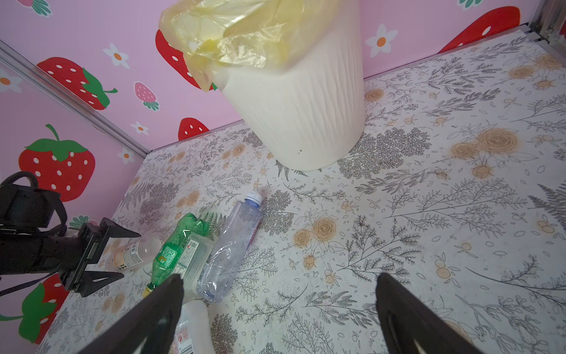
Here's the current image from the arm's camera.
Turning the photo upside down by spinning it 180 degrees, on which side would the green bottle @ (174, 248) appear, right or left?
right
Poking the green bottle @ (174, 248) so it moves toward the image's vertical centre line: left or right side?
left
